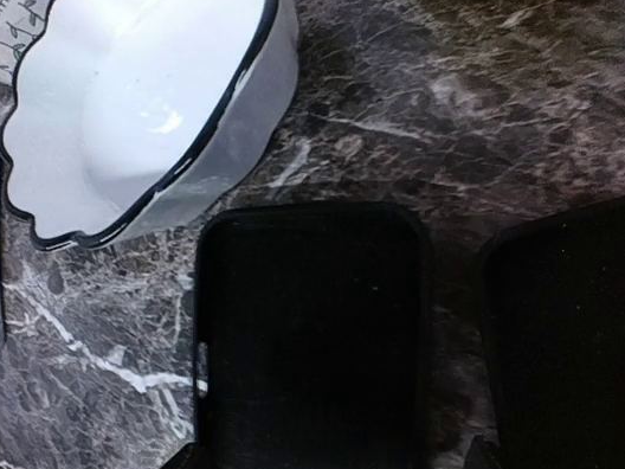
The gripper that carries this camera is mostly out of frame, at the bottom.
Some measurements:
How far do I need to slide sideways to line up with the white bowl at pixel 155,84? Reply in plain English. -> Measured left/right from the fingertips, the white bowl at pixel 155,84 sits 2.9 in left.
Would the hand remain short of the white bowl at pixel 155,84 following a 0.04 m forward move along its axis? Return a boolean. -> True
